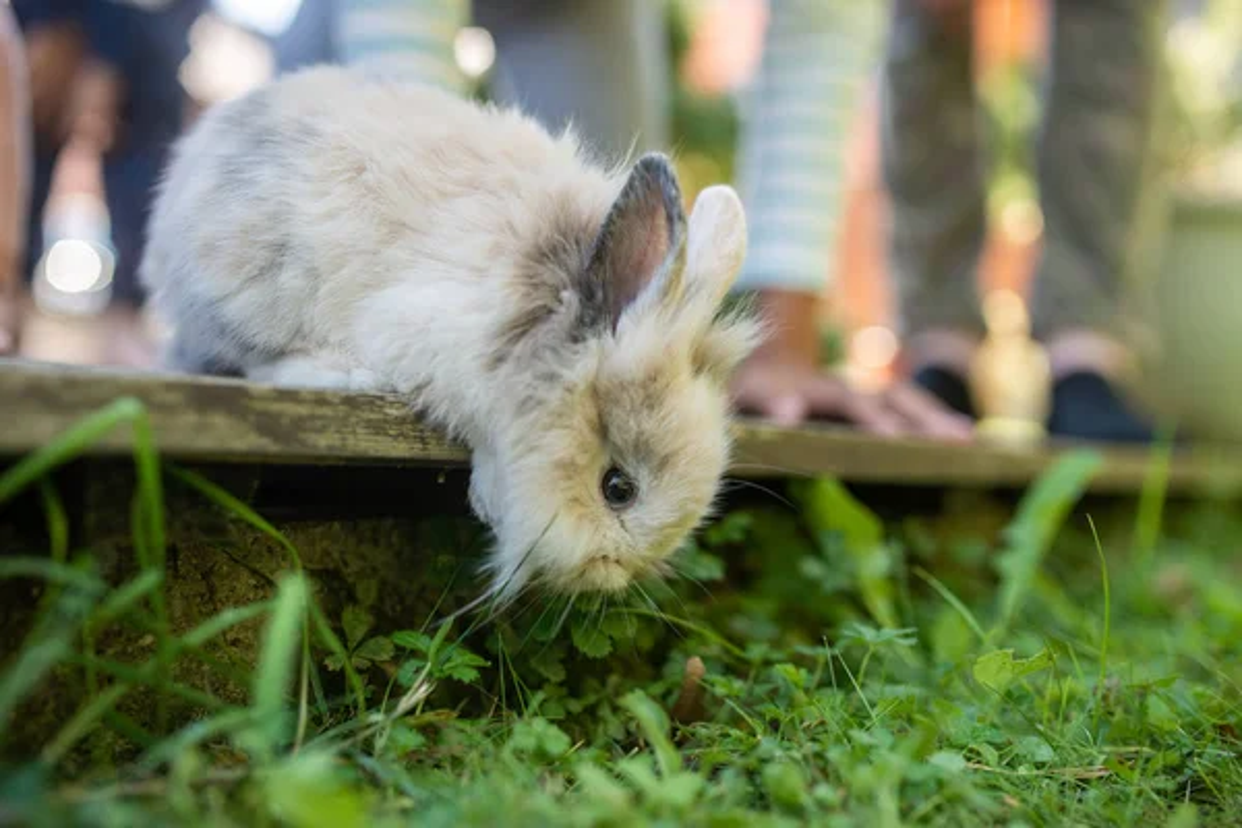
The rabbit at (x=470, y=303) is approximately 13.6 centimeters in width.
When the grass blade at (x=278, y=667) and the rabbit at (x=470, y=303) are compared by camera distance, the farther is the rabbit.
